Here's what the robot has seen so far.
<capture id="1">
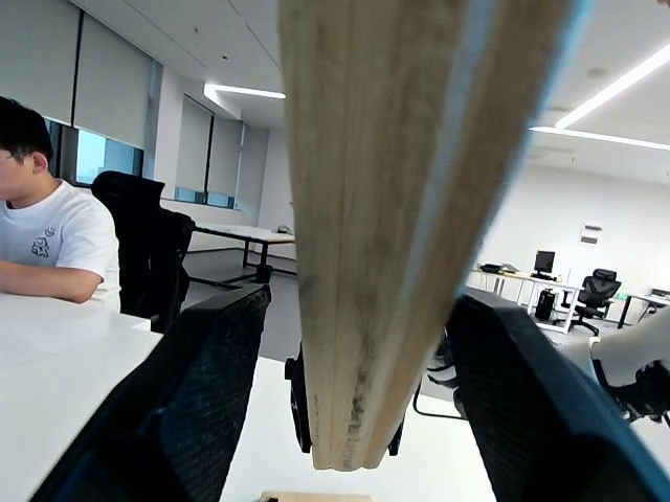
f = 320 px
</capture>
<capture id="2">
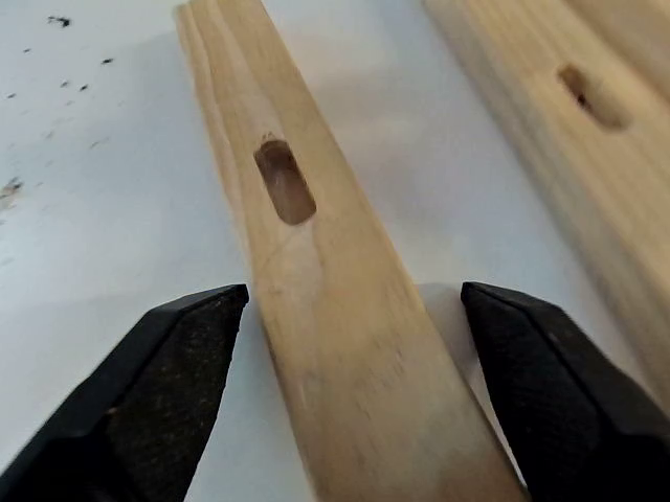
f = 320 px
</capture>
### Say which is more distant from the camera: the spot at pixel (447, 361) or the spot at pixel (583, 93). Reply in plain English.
Of the pair the spot at pixel (447, 361) and the spot at pixel (583, 93), the one farther out is the spot at pixel (583, 93).

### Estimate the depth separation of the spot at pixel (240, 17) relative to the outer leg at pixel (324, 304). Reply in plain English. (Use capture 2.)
The difference in camera distance, the spot at pixel (240, 17) minus the outer leg at pixel (324, 304), is 4.2cm.

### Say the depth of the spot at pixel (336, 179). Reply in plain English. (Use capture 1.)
The image puts the spot at pixel (336, 179) at a depth of 6.2cm.

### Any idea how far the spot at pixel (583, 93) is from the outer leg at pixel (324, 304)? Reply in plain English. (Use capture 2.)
A string stretched from the spot at pixel (583, 93) to the outer leg at pixel (324, 304) would measure 11.6cm.

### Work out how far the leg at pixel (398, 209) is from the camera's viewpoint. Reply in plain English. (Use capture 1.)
Along the camera's viewing axis, the leg at pixel (398, 209) is 6.3cm out.

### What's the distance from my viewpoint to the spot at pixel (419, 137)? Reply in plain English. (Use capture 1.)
The image puts the spot at pixel (419, 137) at a depth of 5.5cm.

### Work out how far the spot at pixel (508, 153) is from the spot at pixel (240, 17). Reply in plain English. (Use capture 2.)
The segment joining the spot at pixel (508, 153) and the spot at pixel (240, 17) has a length of 11.7cm.

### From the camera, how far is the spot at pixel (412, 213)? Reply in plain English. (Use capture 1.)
The camera's distance to the spot at pixel (412, 213) comes out to 6.3cm.

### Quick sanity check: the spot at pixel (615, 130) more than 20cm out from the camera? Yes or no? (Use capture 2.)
no

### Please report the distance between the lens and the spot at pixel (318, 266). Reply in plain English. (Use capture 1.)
The estimated depth of the spot at pixel (318, 266) from the camera is 7.4cm.

